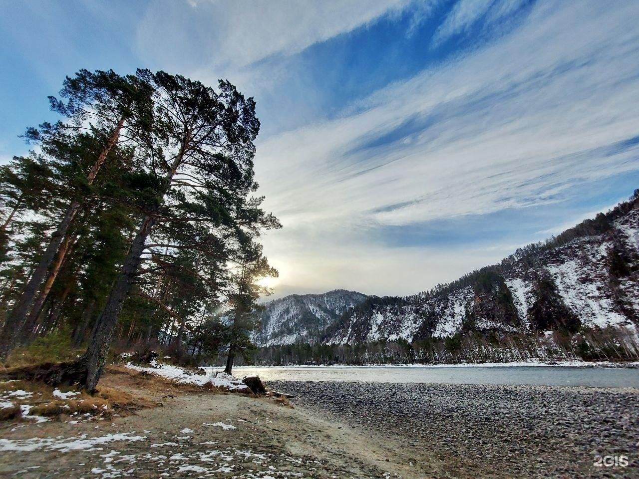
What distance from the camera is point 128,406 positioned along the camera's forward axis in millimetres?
8422

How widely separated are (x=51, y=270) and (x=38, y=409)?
1753 cm

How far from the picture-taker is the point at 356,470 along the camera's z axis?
19.1 feet

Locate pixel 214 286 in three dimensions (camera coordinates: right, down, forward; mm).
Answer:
(-4896, 2198, 11539)

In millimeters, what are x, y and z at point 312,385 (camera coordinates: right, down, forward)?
(-912, 19768, 33531)

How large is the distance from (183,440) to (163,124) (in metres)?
12.2

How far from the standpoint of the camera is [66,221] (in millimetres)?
14453

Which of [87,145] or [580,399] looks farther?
[580,399]

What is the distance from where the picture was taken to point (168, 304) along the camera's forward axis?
100.0ft

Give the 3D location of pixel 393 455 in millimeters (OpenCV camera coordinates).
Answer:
(2334, 6797, 7797)

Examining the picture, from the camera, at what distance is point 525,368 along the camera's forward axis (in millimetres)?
69312

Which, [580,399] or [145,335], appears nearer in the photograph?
[580,399]

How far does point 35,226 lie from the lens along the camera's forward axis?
19.5 meters

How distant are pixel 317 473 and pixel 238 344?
46.3 ft

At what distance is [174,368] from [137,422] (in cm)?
1685

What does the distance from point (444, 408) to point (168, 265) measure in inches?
690

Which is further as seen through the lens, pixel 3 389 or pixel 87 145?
pixel 87 145

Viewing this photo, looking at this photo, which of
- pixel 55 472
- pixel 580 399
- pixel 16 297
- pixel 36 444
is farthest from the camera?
pixel 16 297

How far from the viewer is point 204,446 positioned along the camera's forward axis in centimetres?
564

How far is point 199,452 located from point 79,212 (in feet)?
69.9

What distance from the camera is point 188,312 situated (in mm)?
25109

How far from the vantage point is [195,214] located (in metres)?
10.7

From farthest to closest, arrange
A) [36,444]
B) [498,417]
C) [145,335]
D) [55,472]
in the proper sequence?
[145,335] → [498,417] → [36,444] → [55,472]
